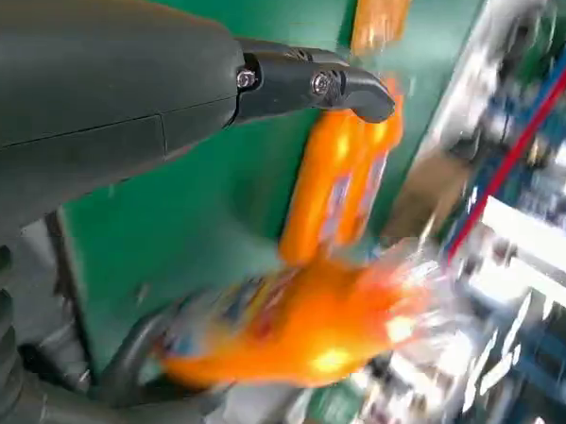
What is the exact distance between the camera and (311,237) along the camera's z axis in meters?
0.56

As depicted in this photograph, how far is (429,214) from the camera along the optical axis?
95.1cm

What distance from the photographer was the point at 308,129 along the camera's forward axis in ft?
1.71

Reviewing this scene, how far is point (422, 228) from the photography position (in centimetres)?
96.9

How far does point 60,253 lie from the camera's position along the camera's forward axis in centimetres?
32.8

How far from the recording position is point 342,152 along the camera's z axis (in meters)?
0.49

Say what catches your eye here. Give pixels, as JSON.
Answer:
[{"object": "held bottle", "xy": [306, 330]}]
